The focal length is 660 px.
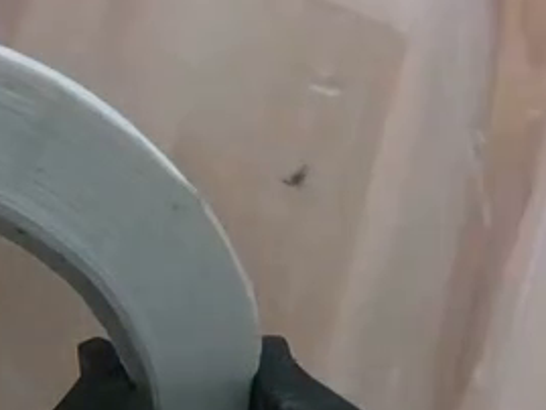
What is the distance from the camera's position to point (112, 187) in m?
0.078

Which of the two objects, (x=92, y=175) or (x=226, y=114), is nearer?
(x=92, y=175)

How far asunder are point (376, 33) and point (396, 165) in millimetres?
28

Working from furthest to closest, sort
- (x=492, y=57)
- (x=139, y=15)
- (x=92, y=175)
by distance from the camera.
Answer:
(x=492, y=57) > (x=139, y=15) > (x=92, y=175)

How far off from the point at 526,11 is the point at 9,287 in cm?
12.6

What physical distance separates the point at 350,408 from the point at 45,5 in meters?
0.090

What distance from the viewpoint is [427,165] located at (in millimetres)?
151

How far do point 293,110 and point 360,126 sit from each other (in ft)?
0.050

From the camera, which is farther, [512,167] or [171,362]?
[512,167]

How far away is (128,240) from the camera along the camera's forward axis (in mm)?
79

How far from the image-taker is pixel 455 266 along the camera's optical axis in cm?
15.4

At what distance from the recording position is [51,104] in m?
0.074

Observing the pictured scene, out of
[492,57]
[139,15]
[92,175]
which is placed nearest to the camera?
[92,175]

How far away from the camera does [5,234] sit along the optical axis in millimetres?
76

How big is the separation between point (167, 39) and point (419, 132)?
0.058 metres

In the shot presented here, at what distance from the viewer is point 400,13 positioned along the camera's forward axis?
14.9cm

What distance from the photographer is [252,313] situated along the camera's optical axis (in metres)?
0.088

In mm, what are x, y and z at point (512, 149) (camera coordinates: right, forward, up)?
(51, 160, 12)

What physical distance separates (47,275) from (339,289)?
0.061m

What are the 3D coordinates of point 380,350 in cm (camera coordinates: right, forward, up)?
(2.2, 14.7, -3.1)

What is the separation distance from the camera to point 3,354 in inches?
4.54

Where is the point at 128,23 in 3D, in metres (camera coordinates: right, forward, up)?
(-0.028, 0.126, 0.035)

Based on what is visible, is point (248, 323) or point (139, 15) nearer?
point (248, 323)
